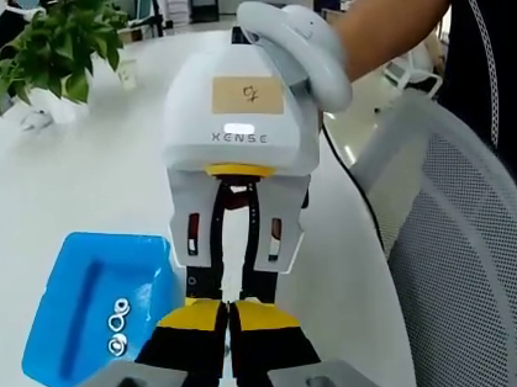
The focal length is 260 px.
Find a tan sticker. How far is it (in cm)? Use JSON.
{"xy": [254, 95], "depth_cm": 9.0}
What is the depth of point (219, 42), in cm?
116.1
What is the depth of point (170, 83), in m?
0.720
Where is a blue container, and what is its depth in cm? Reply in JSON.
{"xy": [101, 269], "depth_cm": 26.8}
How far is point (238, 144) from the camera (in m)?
0.090
